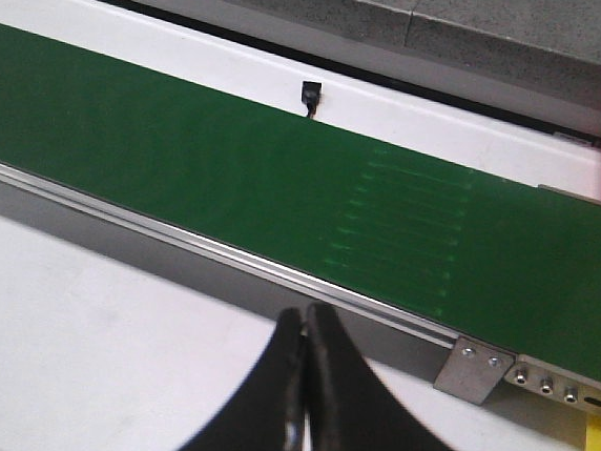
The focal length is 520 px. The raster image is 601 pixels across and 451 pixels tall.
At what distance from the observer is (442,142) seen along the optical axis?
531 mm

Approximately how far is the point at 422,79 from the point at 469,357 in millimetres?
353

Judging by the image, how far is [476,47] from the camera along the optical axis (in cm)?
50.4

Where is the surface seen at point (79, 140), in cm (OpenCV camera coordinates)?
(-17.1, -6.6, 40.1)

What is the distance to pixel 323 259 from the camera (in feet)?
1.119

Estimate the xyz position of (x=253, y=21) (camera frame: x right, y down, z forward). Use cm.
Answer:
(-5.5, -24.1, 60.5)

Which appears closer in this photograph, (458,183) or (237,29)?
(458,183)

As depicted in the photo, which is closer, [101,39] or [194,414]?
[194,414]

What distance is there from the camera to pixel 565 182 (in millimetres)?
504

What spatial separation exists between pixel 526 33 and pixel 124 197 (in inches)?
15.87

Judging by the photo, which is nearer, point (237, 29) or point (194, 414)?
point (194, 414)

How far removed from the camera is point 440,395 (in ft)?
1.186

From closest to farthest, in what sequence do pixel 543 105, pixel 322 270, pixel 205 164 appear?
pixel 322 270 → pixel 205 164 → pixel 543 105

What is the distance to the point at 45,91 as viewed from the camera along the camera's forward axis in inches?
17.27

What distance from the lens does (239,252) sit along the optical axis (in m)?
0.342

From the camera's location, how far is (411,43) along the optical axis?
0.528 meters

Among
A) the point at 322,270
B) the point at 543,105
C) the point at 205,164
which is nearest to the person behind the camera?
the point at 322,270

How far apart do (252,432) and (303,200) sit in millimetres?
307

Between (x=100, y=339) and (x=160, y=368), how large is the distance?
1.97 inches

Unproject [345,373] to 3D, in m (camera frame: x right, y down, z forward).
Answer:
(0.007, 0.024, 0.084)

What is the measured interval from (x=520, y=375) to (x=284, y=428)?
278 mm

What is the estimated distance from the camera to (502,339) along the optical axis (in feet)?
1.021
